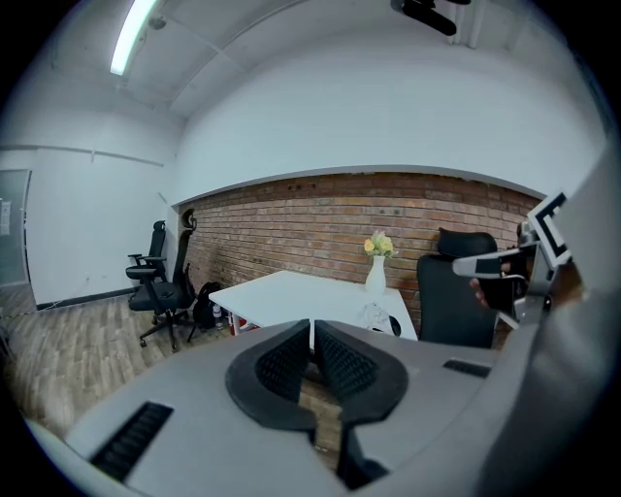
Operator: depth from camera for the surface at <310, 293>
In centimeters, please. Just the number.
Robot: 70.4
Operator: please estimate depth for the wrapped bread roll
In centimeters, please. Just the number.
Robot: no wrapped bread roll in view
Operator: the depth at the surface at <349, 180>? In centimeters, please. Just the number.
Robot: 86.1
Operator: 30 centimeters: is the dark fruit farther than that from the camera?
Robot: no dark fruit in this image
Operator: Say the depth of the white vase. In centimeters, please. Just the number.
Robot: 68.8
